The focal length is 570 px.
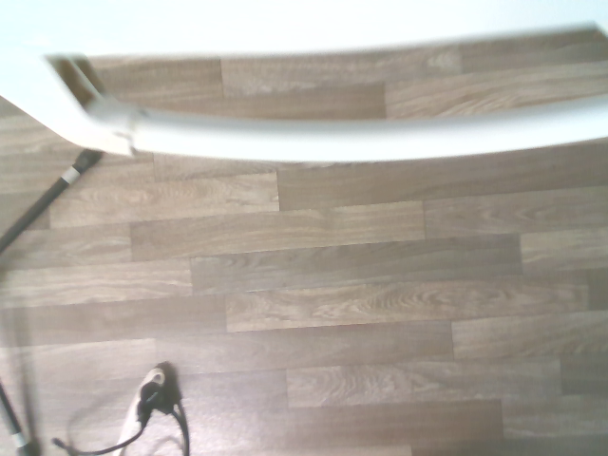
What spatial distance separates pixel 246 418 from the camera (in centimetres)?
89.6

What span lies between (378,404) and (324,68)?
52.3 cm

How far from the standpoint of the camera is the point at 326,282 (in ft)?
2.90

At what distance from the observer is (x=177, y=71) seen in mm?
915

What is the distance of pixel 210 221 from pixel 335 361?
0.951 feet

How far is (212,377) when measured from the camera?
0.90 meters

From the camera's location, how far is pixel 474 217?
86.6cm

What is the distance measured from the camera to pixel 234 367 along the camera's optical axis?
89.7 cm

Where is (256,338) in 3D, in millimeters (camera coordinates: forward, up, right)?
(894, -180, -76)

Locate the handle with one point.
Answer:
(361, 142)

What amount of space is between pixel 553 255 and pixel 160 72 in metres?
0.66

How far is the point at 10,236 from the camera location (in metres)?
0.90

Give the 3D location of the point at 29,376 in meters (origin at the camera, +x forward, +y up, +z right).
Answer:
(0.921, -0.244, -0.436)

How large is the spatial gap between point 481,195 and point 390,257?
163 millimetres

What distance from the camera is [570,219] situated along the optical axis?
33.73 inches
